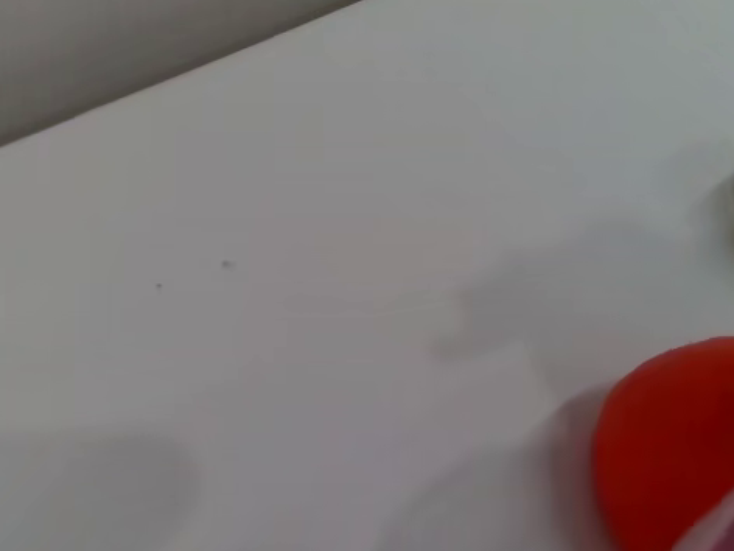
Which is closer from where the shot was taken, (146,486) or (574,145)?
(146,486)

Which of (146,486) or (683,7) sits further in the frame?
(683,7)

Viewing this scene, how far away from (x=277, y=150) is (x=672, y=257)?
0.157 metres

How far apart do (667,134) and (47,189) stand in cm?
25.2

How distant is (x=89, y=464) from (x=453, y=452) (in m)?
0.111

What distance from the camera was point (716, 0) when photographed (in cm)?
47.1

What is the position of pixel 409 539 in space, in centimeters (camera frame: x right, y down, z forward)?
(1.3, 7.8, 27.9)

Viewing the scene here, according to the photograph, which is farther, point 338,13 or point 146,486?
point 338,13

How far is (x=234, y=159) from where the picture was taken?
34.8 centimetres

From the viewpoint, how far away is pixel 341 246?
33.5cm

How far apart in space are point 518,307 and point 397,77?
0.115m

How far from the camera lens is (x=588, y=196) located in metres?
0.377

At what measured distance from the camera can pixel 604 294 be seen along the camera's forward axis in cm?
35.0

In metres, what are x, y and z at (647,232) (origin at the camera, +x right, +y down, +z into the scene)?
(0.110, -0.017, 0.373)

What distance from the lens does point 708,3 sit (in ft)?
1.535

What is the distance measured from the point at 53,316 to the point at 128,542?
0.252 ft

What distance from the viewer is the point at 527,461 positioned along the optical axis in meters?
0.303

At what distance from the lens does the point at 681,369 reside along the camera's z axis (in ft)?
0.918

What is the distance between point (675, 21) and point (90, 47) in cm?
26.7

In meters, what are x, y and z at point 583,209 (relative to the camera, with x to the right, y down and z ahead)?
(0.085, -0.026, 0.372)

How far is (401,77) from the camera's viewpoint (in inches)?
15.45
